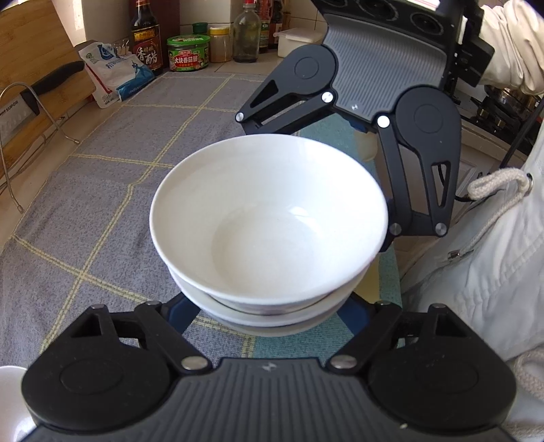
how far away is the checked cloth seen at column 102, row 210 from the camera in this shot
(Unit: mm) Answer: 220 millimeters
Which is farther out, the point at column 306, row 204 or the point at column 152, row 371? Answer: The point at column 306, row 204
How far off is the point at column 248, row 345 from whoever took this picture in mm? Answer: 161 millimeters
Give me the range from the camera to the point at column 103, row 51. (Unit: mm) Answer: 328 millimeters
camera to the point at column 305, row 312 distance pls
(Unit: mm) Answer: 90 millimeters
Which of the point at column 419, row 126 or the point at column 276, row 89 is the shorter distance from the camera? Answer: The point at column 419, row 126
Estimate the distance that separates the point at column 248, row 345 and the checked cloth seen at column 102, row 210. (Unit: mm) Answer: 194 millimeters
